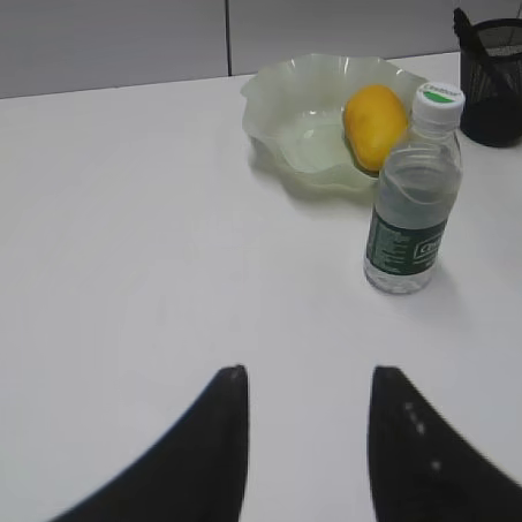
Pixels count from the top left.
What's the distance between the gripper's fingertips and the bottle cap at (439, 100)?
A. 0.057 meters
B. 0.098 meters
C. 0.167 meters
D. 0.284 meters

D. 0.284 meters

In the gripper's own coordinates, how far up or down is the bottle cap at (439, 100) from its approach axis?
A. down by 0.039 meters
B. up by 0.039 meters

B. up by 0.039 meters

